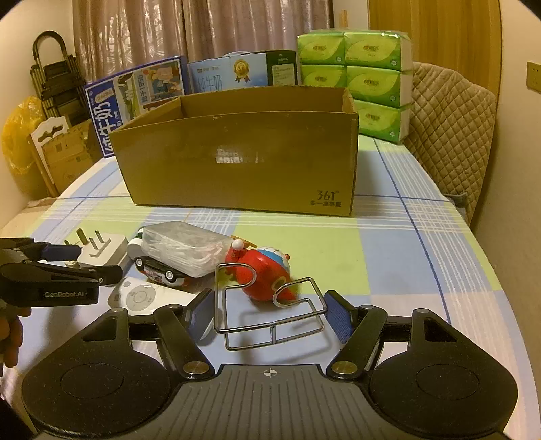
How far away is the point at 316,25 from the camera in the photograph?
41.70 inches

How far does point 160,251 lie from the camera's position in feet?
0.757

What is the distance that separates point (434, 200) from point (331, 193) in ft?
0.578

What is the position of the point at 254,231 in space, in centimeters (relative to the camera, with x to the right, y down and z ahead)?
(-1.8, -0.3, 29.4)

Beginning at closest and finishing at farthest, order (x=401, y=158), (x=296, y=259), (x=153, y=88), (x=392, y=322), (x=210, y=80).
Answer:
(x=392, y=322) < (x=296, y=259) < (x=401, y=158) < (x=153, y=88) < (x=210, y=80)

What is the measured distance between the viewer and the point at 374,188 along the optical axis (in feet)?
1.142

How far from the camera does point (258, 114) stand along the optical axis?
23.7 centimetres

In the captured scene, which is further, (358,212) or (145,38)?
(145,38)

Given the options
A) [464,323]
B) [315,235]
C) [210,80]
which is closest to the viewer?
[464,323]

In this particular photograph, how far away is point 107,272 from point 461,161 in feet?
2.914

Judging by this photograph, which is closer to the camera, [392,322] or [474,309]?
[392,322]

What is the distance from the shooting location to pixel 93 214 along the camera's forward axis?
367 mm

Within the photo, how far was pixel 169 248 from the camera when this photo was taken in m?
0.230

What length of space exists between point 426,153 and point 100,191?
2.781 feet

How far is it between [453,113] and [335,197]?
610 millimetres

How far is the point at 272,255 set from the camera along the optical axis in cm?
20.3

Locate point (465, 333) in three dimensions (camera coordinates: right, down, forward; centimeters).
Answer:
(17.0, 8.6, 15.8)

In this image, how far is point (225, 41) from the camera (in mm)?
1172

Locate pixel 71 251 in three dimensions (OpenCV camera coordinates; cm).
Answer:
(-22.7, 1.9, 22.4)

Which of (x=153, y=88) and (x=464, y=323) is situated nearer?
(x=464, y=323)

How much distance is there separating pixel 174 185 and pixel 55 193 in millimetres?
1384

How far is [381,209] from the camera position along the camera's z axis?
307mm

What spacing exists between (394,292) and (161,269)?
8.48 inches
